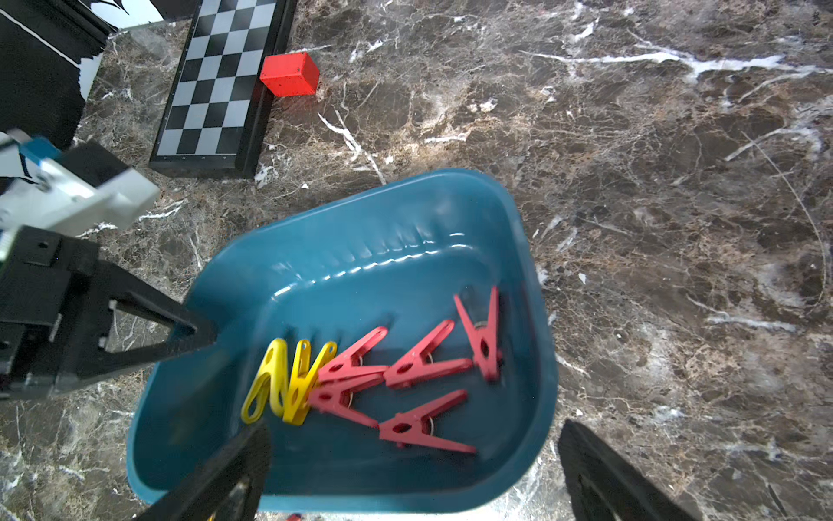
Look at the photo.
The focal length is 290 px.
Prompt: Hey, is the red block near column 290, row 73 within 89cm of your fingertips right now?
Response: Yep

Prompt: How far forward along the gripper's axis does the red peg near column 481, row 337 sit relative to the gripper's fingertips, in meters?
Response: 0.09m

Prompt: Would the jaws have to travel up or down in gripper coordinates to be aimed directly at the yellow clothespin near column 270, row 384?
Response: Down

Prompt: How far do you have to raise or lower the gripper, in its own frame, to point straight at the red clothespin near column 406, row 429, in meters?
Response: Down: 0.09m

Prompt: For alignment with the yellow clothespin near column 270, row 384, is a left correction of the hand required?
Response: Yep

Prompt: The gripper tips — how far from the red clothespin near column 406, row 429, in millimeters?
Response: 108mm

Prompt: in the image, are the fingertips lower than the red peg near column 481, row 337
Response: Yep

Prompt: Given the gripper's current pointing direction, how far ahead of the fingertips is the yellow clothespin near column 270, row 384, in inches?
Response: 4in

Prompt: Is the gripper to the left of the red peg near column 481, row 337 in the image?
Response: Yep

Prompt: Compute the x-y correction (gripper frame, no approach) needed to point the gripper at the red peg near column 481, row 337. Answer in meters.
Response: Right: 0.05m / down: 0.04m

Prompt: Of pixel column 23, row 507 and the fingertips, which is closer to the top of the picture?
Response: The fingertips

